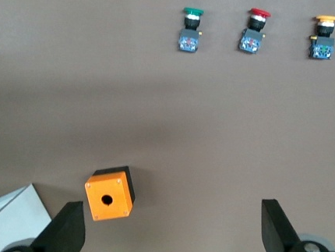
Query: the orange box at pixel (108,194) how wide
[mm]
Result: 83 millimeters.
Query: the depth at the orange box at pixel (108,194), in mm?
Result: 567 millimeters.
